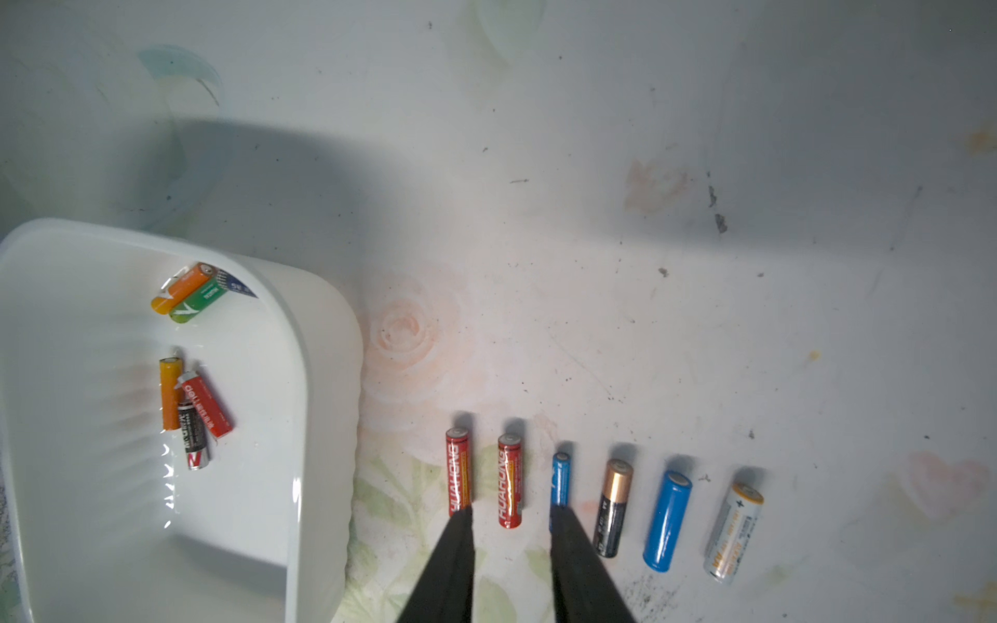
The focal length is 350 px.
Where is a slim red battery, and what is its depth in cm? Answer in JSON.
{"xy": [458, 437], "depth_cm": 19.4}
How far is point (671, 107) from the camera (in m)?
0.164
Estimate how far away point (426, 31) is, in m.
0.176
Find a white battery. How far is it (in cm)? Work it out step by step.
Location: (742, 504)
Endpoints: (713, 576), (750, 487)
Span in the image = sqrt((750 - 713)^2 + (576 - 487)^2) = 96 px
Real span ≈ 5.0 cm
Depth = focal length * real span / span in the image = 350 * 5.0 / 96 = 18.2 cm
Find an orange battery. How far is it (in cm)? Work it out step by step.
Location: (171, 366)
Endpoints: (171, 356), (172, 430)
Span in the image = sqrt((172 - 171)^2 + (430 - 356)^2) = 74 px
Real span ≈ 4.5 cm
Depth = focal length * real span / span in the image = 350 * 4.5 / 74 = 21.3 cm
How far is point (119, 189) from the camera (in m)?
0.221
